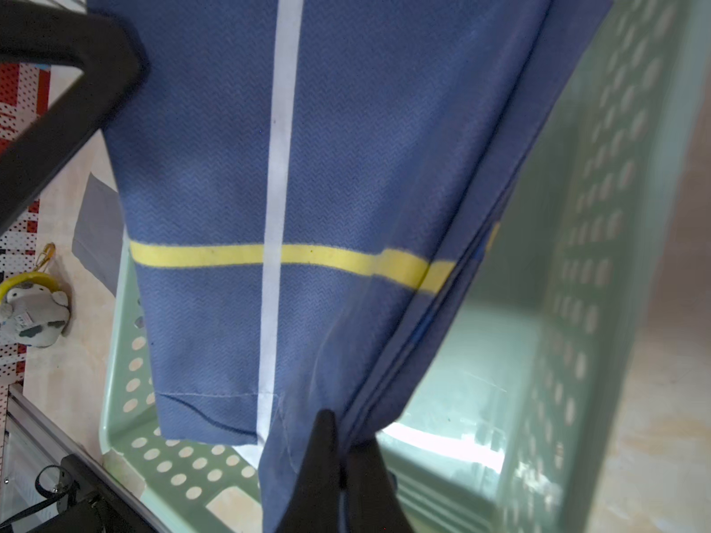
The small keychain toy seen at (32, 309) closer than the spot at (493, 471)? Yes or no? No
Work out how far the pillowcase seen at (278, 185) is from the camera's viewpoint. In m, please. 0.103 m
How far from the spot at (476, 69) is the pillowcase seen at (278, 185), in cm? 6.6 cm
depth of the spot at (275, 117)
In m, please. 0.095 m
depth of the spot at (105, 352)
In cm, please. 34.6 cm
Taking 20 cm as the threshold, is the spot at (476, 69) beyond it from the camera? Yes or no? No
